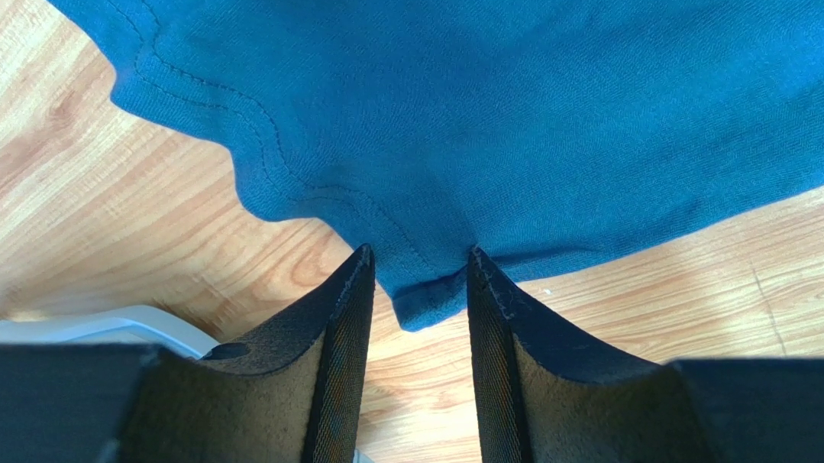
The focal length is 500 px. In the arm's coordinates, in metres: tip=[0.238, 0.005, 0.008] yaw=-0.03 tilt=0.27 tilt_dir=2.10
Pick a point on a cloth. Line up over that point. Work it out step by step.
Cloth: pixel (535, 85)
Spot straight below the gripper: (421, 253)
Gap right in the image ≈ 0.026 m
Gap up in the image ≈ 0.057 m
Image right, in the arm's axes = (cos(yaw), sin(yaw)) = (cos(-0.03), sin(-0.03)) = (1.000, -0.030)
Image up, in the arm's axes = (-sin(yaw), cos(yaw)) = (0.030, 1.000)
Move = gap right * image right + gap up * image up = 0.026 * (1.000, -0.030) + 0.057 * (0.030, 1.000) = (0.028, 0.056) m
Goal = tip + move = (0.238, 0.005) + (0.028, 0.056) = (0.266, 0.061) m
Distance to move = sqrt(0.028^2 + 0.056^2) = 0.063 m
Already lined up (within 0.02 m)? 0.063 >= 0.02, so no
